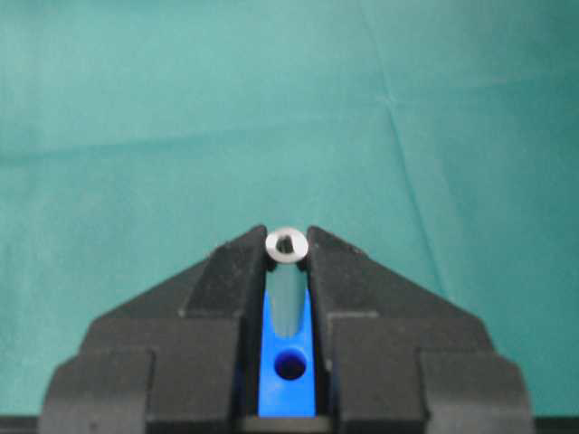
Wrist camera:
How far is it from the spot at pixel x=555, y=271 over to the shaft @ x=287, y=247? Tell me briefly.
Just about 21.6 cm.

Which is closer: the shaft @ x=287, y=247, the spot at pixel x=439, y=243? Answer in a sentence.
The shaft @ x=287, y=247 is closer to the camera.

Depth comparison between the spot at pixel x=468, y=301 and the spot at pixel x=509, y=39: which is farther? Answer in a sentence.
My answer is the spot at pixel x=509, y=39.

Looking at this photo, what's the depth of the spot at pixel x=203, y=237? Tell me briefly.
Roughly 32.3 cm from the viewpoint.

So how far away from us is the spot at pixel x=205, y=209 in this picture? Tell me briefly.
Roughly 33.2 cm.

